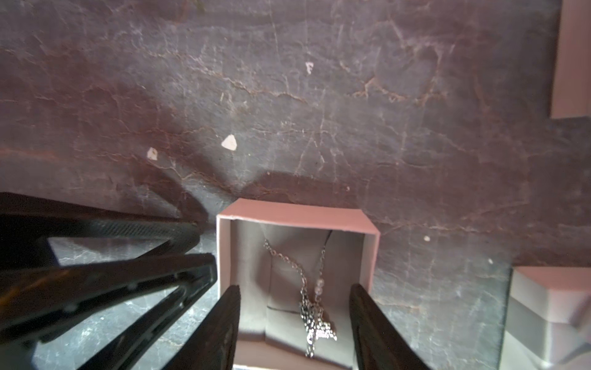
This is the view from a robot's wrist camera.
The scene depth at point [114, 323] is 14.2 centimeters.
Out of point [89, 239] and point [351, 80], the one further from the camera is point [89, 239].
The camera sees point [429, 303] at a depth of 12.6 centimeters.
The scene depth at point [513, 199] is 11.5 centimeters.
The distance from the camera to point [366, 122] is 11.5 centimeters.
Relative to the camera, point [113, 41] sits at a depth of 11.8 centimeters.
A string stretched from point [513, 199] to point [351, 80] would measure 11.0 centimeters.
